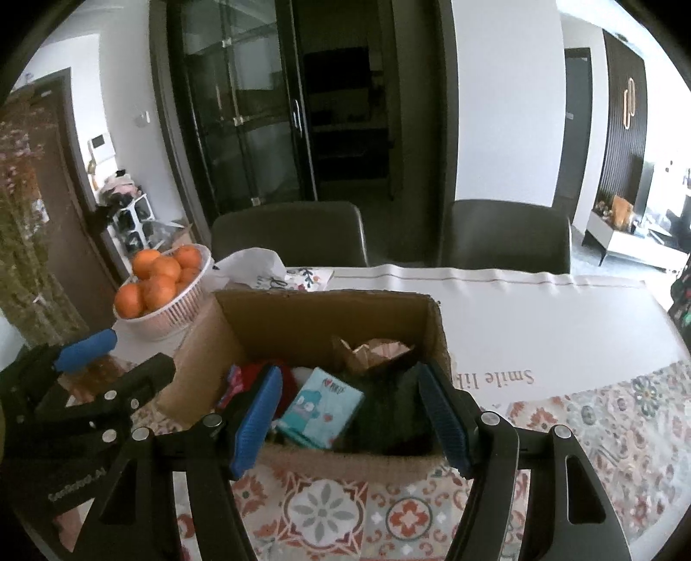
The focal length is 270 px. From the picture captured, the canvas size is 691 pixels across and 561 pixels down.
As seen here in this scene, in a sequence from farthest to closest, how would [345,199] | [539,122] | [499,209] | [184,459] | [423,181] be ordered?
[345,199], [423,181], [539,122], [499,209], [184,459]

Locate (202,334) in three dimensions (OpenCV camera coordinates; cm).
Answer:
(-15.3, 3.9, 24.4)

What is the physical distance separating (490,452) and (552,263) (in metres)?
0.656

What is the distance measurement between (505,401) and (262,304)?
12.89 inches

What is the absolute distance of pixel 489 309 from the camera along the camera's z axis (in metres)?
0.418

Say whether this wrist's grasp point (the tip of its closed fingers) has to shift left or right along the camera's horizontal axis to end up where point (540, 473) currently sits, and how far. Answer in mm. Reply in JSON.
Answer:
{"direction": "right", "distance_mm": 61}

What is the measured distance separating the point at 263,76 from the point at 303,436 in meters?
1.495

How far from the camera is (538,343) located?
0.350 metres

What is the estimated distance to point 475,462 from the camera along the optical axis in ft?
0.201

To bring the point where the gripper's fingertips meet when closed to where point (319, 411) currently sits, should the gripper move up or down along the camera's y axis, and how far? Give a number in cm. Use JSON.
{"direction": "down", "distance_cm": 6.2}

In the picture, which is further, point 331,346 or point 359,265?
point 359,265

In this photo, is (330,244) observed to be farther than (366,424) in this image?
Yes

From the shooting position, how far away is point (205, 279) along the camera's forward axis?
0.485 metres

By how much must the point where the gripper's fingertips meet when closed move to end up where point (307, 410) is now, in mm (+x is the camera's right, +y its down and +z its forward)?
(-37, 62, 85)

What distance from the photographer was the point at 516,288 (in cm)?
45.2

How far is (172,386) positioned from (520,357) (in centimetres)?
44.4

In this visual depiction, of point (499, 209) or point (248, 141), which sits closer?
point (499, 209)

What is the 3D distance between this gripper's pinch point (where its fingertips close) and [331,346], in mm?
165

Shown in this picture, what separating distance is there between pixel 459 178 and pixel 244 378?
49.27 inches

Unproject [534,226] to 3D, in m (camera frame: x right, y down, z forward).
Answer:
(0.439, -0.169, 0.506)

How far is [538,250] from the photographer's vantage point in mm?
512

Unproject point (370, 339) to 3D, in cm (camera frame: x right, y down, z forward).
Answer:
(2.2, 4.5, 27.7)

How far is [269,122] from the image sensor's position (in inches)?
44.37

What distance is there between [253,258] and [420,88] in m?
1.292

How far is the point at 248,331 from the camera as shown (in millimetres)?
301

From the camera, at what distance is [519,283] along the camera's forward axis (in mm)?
461

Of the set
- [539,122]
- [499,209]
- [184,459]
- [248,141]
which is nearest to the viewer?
[184,459]
